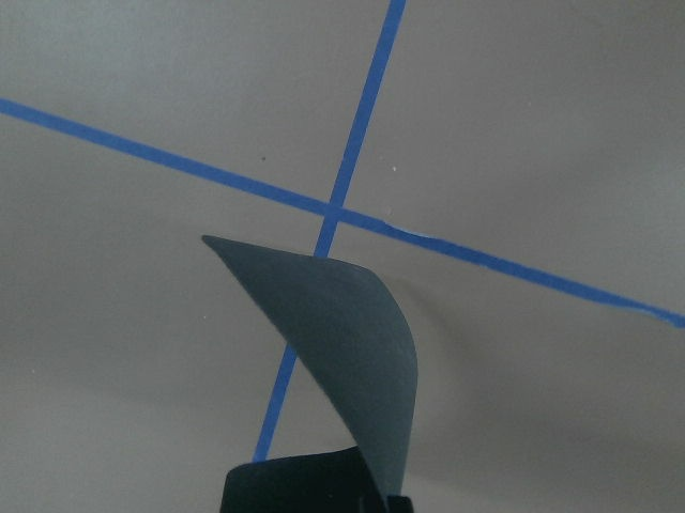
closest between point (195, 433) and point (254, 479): point (254, 479)
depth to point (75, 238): 13.8 in
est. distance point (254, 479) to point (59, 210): 10.8 in
